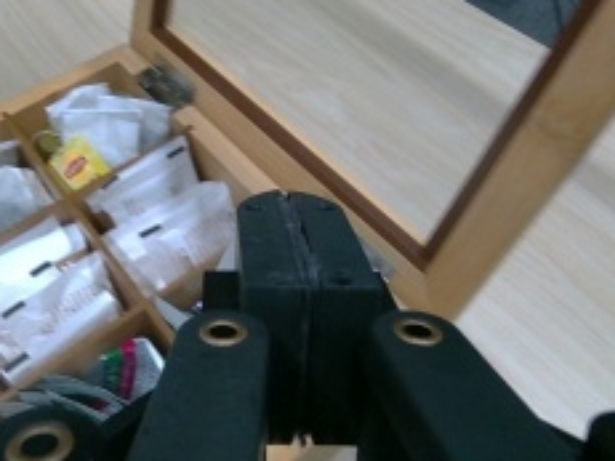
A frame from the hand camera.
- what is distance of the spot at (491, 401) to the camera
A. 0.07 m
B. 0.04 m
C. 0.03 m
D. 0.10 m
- A
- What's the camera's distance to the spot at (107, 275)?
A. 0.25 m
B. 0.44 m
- A
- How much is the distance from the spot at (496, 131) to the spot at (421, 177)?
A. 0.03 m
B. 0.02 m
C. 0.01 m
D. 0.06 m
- A
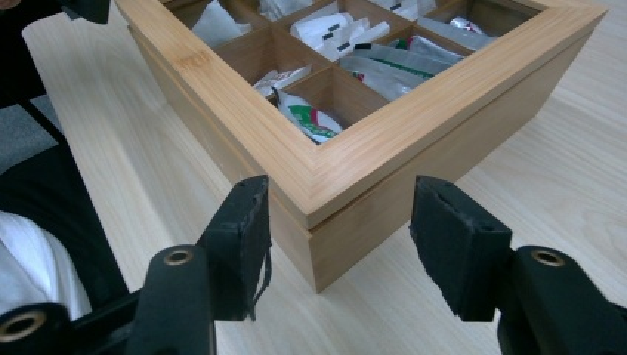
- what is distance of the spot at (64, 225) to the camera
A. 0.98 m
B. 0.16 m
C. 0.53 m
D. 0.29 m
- D
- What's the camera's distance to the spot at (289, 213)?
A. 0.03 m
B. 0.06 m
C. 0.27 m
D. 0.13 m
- D
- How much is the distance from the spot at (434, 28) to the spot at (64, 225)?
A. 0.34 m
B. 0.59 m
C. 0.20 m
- A
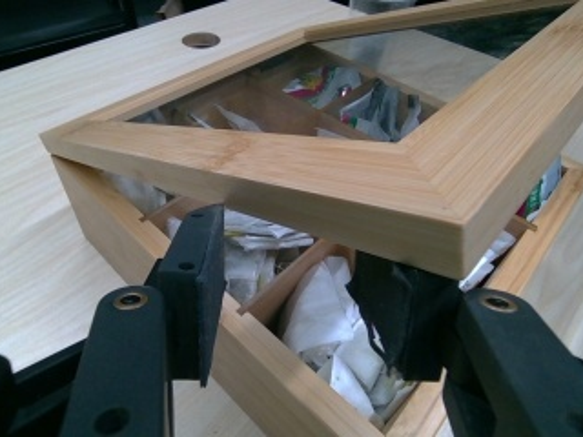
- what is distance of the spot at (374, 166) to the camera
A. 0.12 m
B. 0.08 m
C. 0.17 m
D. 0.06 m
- B
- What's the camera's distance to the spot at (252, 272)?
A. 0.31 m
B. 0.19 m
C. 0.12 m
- B
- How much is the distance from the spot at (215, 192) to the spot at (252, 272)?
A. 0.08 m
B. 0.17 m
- A
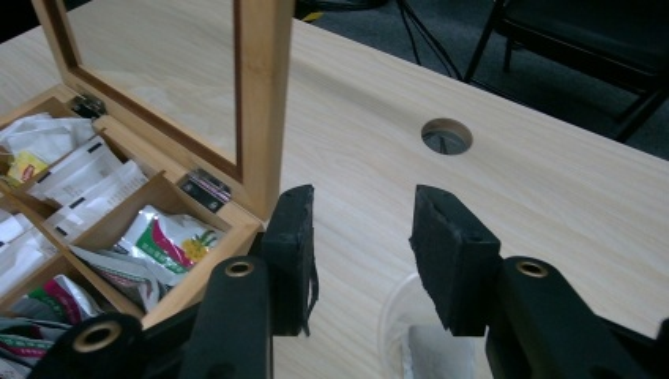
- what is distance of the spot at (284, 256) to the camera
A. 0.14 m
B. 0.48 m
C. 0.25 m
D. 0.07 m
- D
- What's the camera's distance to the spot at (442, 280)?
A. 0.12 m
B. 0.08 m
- B
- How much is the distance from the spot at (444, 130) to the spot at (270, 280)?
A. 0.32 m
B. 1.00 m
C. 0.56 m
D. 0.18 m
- A
